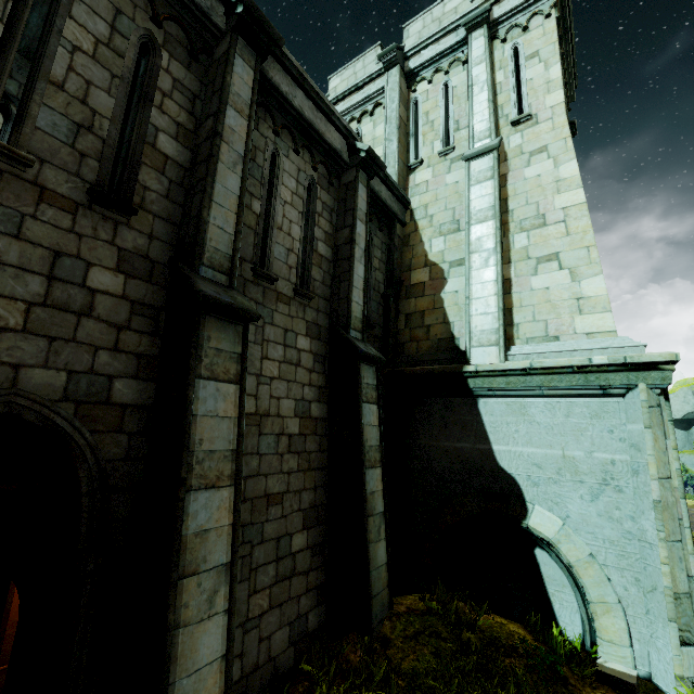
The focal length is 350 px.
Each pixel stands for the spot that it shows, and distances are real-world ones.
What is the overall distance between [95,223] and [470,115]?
9.49m

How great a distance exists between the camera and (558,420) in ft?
21.3

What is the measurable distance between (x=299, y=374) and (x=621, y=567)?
610 centimetres

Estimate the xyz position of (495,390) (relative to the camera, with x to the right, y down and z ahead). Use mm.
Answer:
(3051, 905, 7152)

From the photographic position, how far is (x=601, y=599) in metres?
5.62

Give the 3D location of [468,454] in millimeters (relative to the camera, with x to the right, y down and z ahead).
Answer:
(2563, 2266, 7289)

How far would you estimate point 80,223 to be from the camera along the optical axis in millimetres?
3736

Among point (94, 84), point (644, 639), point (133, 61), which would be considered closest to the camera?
point (94, 84)

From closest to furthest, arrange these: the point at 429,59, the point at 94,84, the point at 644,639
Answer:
the point at 94,84 < the point at 644,639 < the point at 429,59

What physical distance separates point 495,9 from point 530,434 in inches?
452

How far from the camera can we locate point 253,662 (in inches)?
178

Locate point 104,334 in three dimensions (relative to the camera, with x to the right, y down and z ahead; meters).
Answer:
(-2.62, -0.13, 3.75)

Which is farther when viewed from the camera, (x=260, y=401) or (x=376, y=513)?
(x=376, y=513)

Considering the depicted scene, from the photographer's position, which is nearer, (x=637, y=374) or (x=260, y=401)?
(x=260, y=401)

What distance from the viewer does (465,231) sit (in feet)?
27.1

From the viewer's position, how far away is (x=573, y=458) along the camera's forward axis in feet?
20.5

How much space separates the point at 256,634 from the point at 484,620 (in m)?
3.54

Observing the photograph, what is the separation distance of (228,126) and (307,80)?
2816mm

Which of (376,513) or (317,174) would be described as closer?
(376,513)

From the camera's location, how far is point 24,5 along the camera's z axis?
3.52 metres

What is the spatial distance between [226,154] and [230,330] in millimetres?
2540

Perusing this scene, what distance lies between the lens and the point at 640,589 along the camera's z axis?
540 centimetres

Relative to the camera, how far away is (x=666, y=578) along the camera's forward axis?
5.09m
